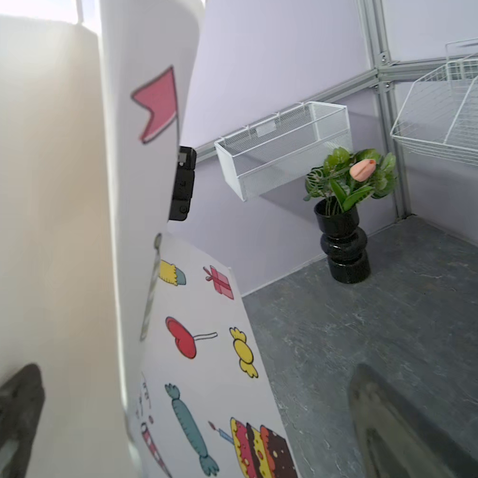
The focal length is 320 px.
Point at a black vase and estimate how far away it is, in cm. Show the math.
Position in the image: (343, 242)
Opposite edges: (321, 244), (366, 236)
Span in pixels = √((366 − 321)² + (244 − 236)²) = 46 px
Physical span ≈ 10.2 cm
Depth = focal length × physical span / span in pixels = 320 × 10.2 / 46 = 71.0 cm
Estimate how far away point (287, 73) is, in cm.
77.1
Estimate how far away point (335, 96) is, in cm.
79.0
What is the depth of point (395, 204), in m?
0.889
